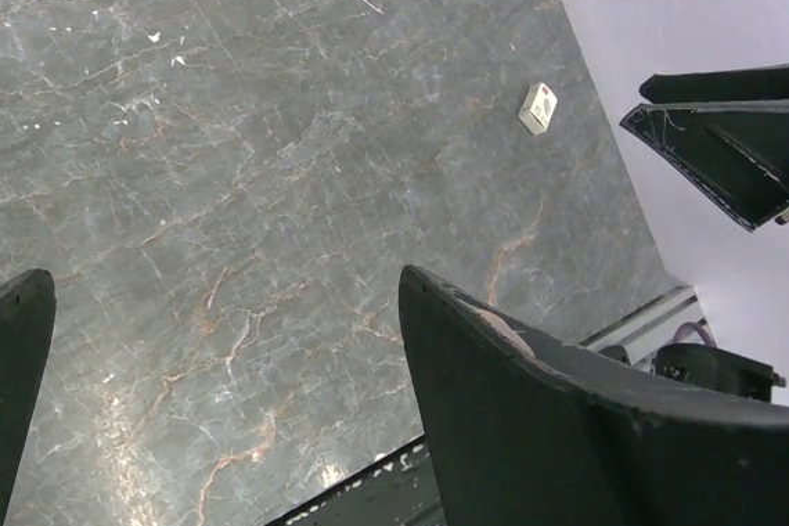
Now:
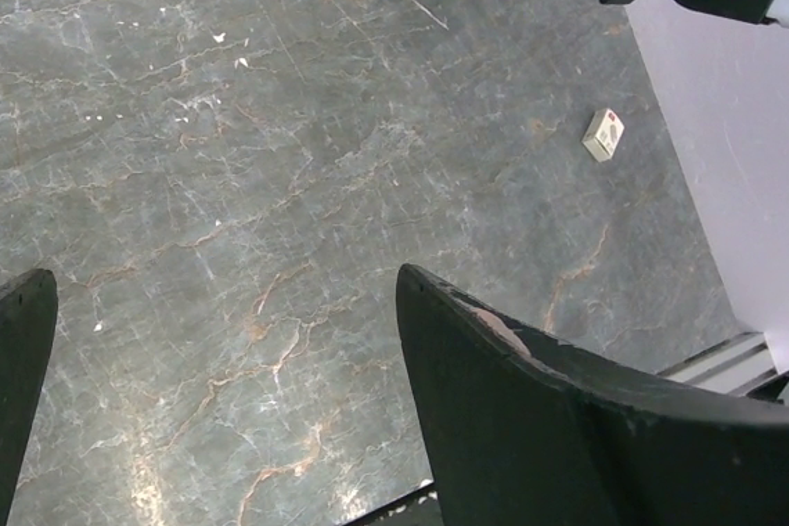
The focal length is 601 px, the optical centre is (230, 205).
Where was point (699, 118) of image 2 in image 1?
[628, 86]
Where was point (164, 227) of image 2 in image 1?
[108, 231]
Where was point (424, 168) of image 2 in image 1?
[365, 153]
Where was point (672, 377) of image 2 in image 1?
[610, 335]
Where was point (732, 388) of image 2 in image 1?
[666, 341]
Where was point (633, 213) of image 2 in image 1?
[569, 182]
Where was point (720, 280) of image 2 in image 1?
[653, 239]
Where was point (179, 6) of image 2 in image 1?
[111, 8]
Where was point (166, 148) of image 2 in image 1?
[107, 152]
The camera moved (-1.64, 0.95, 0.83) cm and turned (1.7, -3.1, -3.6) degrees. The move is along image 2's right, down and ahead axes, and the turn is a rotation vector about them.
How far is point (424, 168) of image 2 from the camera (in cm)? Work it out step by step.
Same point in image 1: (365, 153)
Lens distortion: small
Without the rotation = (365, 153) rotated by (-1.7, 3.1, 3.6) degrees = (402, 180)
Shift in x = 402 - 424 = -22 px
Pixels from centre = 402 - 230 = 172 px
Depth = (focal length * move right - pixels from centre * move ahead) / shift = (601 * (-1.64) - 172 * 0.83) / (-22) = (-985.64 - 142.76) / (-22) = -1128.4 / (-22) = 51.3 cm
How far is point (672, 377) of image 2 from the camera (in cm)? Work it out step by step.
Same point in image 1: (610, 335)
Lens distortion: small
Without the rotation = (610, 335) rotated by (-1.7, 3.1, 3.6) degrees = (650, 385)
Shift in x = 650 - 672 = -22 px
Pixels from centre = 650 - 230 = 420 px
Depth = (focal length * move right - pixels from centre * move ahead) / shift = (601 * (-1.64) - 420 * 0.83) / (-22) = (-985.64 - 348.6) / (-22) = -1334.24 / (-22) = 60.6 cm
